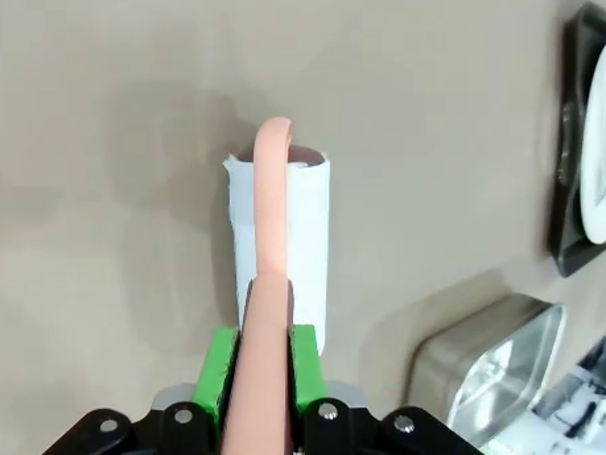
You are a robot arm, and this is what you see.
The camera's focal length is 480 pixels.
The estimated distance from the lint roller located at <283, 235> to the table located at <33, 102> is 111 mm.
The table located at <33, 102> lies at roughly 163 mm from the camera.
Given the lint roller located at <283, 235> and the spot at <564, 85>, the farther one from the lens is the spot at <564, 85>.
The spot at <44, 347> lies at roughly 191 mm from the camera.
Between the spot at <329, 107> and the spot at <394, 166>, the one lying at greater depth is the spot at <394, 166>.
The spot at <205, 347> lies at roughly 245 mm from the camera.
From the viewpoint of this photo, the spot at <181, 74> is 198 mm away.
